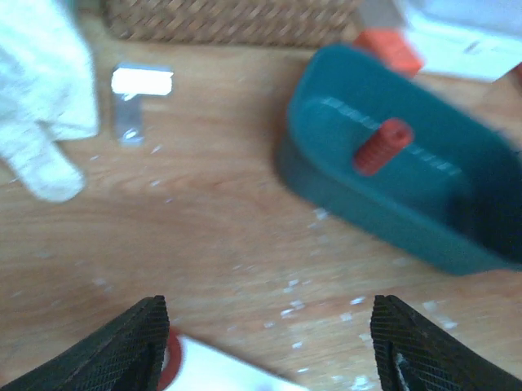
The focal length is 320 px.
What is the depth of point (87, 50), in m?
0.244
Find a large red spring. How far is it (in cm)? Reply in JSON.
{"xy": [392, 138], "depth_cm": 29.4}
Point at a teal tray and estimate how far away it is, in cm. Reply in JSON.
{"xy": [444, 201], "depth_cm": 34.2}
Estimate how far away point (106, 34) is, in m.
0.299
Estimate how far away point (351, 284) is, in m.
0.262
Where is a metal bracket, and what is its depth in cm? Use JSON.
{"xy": [133, 81], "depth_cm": 26.7}
